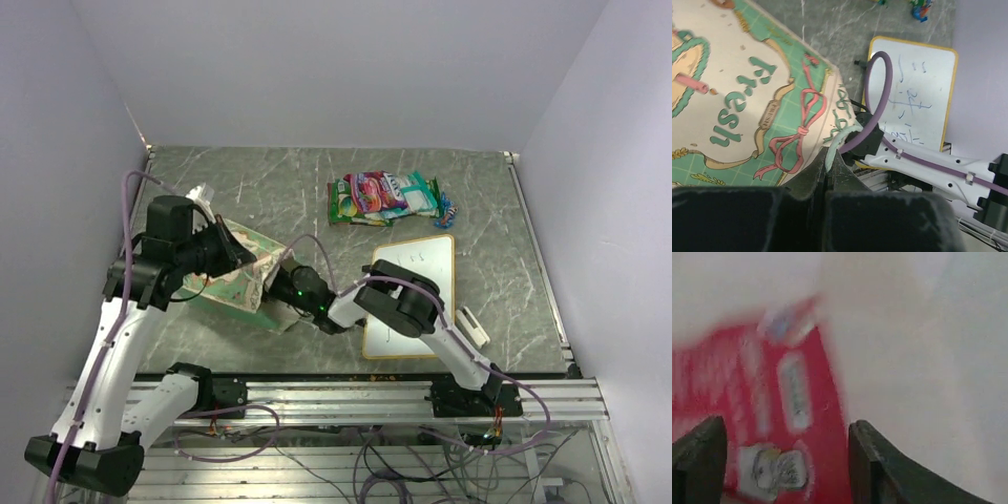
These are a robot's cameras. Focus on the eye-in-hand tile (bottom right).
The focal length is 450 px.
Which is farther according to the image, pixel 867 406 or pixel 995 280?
pixel 995 280

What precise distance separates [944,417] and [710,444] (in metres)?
0.135

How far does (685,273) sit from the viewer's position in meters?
0.223

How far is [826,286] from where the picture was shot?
0.836ft

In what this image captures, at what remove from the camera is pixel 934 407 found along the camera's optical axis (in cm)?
23.0

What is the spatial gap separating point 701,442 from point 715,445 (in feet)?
0.051

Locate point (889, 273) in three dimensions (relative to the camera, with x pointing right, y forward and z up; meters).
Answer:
(0.030, 0.285, 0.066)

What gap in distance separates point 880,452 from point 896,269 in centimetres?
20.1

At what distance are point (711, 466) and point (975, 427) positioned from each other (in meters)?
0.147

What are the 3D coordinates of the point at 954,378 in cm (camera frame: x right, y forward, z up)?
(6.1, 24.8, 0.0)

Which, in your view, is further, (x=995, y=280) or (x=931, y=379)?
(x=995, y=280)

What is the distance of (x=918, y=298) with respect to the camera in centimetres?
27.9

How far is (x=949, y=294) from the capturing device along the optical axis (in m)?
0.294

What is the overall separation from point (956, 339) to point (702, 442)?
188 millimetres

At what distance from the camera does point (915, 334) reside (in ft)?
0.845

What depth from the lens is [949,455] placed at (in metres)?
0.215

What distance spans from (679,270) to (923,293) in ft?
0.480

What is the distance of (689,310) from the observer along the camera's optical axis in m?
0.210

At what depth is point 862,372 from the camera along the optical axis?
0.740ft

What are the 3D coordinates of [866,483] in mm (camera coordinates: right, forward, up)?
(6, 110, -26)
